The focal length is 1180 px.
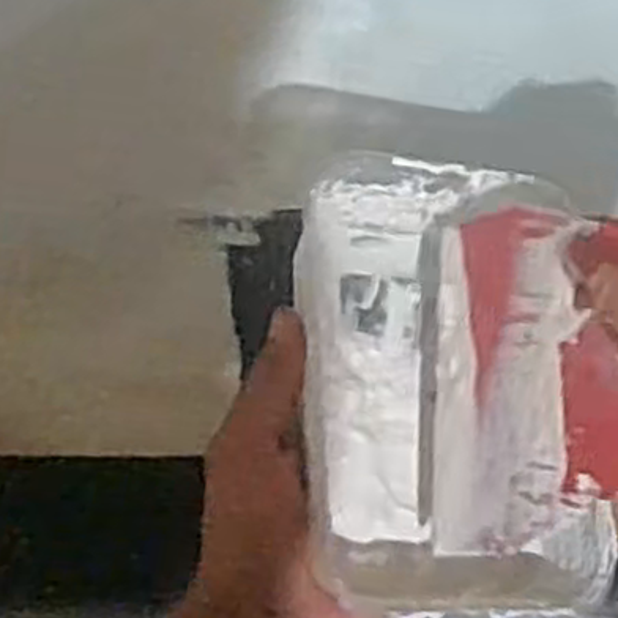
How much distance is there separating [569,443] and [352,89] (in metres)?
0.254

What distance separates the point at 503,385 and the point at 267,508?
0.096 meters

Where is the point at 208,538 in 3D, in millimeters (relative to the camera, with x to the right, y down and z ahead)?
(-36, 83, 425)

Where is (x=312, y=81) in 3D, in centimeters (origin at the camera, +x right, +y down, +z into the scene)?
(0.3, -10.9, 57.6)

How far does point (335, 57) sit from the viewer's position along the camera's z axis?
563mm

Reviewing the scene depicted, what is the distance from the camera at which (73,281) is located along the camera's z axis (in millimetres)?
779

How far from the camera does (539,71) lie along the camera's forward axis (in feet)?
1.845

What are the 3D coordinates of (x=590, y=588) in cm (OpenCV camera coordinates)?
(10.3, 10.2, 42.3)

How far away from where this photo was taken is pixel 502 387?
0.415 metres

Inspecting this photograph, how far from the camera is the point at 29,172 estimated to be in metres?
0.665

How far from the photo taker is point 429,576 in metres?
0.438

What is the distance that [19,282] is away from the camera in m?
0.785

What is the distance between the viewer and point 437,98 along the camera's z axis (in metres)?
0.578

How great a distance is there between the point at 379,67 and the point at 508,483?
24.1 cm

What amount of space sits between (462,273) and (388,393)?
0.055m

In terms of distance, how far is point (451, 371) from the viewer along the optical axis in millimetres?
435
